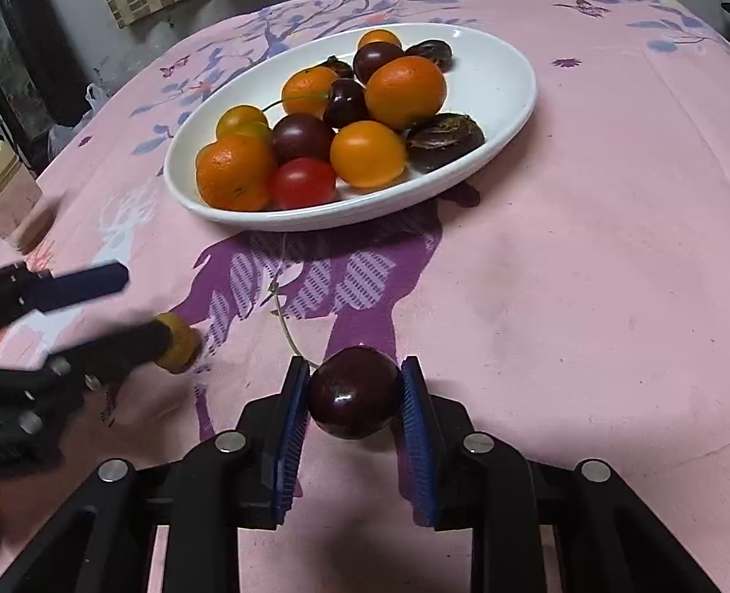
| lens-to-spot at (338, 36) distance | 31 cm. |
| range delta the white oval plate at (500, 88) minus the spot at (305, 198) | 4 cm. |
| 3D distance between the white oval plate at (500, 88) and the spot at (338, 36) | 18 cm. |
| range to the dark cherry at (353, 399) | 11 cm. |
| measured depth of the spot at (379, 479) | 13 cm. |
| the spot at (453, 22) depth from viewpoint | 35 cm. |
| deeper of the spot at (631, 35) and the spot at (41, 297) | The spot at (631, 35). |
| the spot at (400, 319) depth | 16 cm. |
